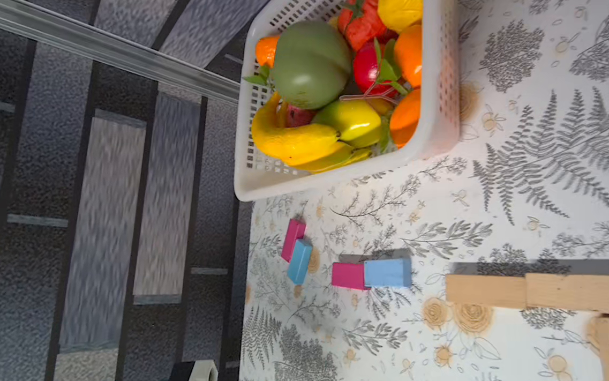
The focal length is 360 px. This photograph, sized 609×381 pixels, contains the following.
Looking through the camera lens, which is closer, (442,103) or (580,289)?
(580,289)

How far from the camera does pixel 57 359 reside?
1.905ft

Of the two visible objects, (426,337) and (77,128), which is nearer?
(426,337)

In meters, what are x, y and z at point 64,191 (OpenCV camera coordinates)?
(-0.379, 0.003, 0.616)

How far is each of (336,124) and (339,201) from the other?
12.4 centimetres

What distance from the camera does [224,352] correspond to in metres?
0.726

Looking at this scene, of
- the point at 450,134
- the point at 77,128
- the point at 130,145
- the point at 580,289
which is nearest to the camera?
the point at 580,289

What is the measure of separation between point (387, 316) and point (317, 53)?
29.6 cm

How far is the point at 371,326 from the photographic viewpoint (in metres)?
0.426

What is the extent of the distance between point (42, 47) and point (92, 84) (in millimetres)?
79

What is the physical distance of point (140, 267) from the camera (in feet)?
2.174

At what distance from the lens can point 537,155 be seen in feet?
0.978

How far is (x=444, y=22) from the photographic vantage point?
308mm

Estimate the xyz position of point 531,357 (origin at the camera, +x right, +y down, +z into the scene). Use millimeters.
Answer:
(189, 129, 277)

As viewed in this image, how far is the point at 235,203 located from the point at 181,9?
351 millimetres

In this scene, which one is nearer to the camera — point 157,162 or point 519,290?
point 519,290

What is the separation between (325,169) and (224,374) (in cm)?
49.2

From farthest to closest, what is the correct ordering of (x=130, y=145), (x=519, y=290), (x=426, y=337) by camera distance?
1. (x=130, y=145)
2. (x=426, y=337)
3. (x=519, y=290)

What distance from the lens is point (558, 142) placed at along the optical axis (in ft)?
0.937

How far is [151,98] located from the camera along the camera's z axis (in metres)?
0.714

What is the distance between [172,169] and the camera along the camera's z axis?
717mm

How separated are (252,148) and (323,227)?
0.511 feet

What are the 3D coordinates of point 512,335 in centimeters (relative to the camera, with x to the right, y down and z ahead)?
(18.1, 11.7, 29.2)
